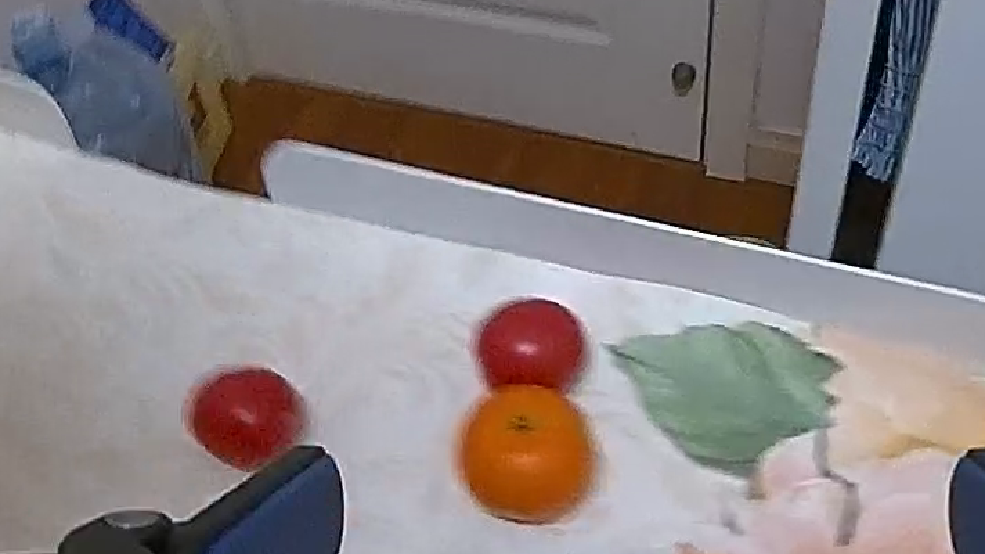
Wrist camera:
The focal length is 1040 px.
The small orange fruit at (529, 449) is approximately four centimetres in width.
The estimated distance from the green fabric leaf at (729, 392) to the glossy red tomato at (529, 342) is six centimetres.
